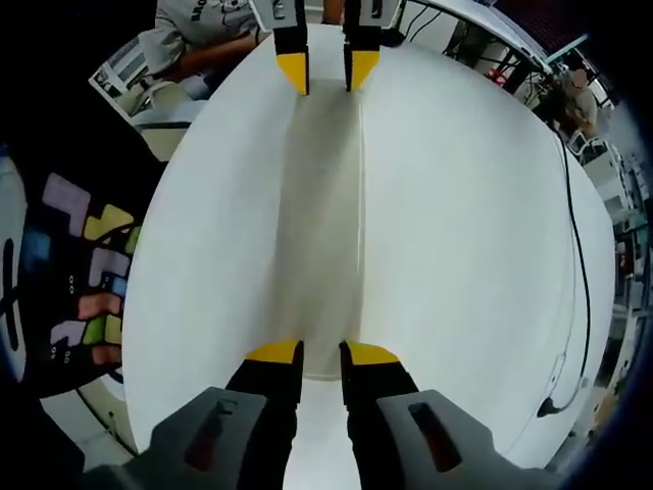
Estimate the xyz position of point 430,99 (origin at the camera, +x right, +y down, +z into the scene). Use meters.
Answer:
(0.125, -0.171, 0.189)

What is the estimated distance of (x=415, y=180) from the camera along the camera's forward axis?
16.9 cm

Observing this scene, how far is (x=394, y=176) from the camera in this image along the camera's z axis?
0.555ft

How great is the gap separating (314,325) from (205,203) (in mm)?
134

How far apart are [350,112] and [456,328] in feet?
0.643

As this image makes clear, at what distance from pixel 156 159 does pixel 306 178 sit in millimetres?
259

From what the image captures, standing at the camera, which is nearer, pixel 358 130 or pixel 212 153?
pixel 358 130

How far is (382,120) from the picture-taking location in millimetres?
180

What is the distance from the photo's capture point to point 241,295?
15.1 cm

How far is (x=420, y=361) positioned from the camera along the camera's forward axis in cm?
14.3

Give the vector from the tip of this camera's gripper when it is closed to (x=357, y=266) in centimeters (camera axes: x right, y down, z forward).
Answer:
(1.0, -4.1, 0.7)

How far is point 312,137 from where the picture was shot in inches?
5.63

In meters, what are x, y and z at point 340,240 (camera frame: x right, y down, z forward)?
(0.010, -0.003, 0.141)

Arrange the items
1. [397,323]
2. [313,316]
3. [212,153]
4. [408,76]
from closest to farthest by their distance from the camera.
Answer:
[313,316] → [397,323] → [212,153] → [408,76]

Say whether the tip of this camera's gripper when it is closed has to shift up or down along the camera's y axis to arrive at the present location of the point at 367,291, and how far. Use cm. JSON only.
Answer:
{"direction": "up", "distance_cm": 2.1}

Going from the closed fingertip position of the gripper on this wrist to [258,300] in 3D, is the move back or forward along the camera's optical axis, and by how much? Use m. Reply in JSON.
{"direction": "forward", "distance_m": 0.023}

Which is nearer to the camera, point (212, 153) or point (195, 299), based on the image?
point (195, 299)

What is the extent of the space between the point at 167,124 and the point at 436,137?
43.5cm

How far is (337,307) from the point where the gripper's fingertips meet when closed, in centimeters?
1.7

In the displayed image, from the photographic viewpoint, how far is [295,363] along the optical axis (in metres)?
0.081

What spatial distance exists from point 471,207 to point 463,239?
0.113 ft

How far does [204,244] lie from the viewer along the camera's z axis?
157 mm

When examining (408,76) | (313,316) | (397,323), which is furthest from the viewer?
(408,76)

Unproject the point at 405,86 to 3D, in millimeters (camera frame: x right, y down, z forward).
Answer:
(96, -188, 192)

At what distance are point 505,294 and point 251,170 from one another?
265 millimetres

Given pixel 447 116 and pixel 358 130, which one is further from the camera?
pixel 447 116

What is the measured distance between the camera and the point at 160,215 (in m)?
0.162
